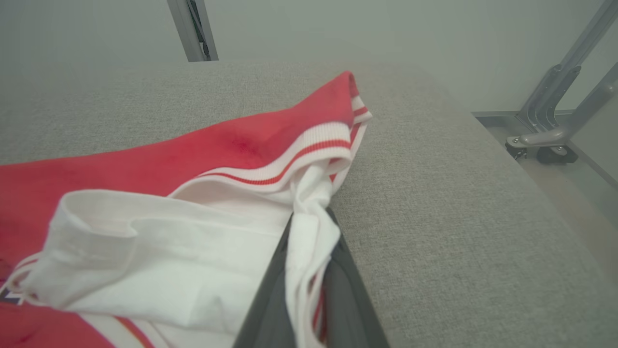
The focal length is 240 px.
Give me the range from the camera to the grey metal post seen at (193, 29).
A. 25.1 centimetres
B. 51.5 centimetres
B. 51.5 centimetres

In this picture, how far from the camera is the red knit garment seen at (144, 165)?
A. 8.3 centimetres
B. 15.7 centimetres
B. 15.7 centimetres

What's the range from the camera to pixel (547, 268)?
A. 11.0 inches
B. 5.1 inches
B. 5.1 inches

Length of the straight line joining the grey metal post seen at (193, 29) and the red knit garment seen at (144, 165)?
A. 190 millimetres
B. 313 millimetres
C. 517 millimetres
C. 517 millimetres

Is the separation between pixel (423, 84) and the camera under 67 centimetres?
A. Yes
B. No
A. Yes

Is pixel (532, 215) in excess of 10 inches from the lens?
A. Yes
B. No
B. No

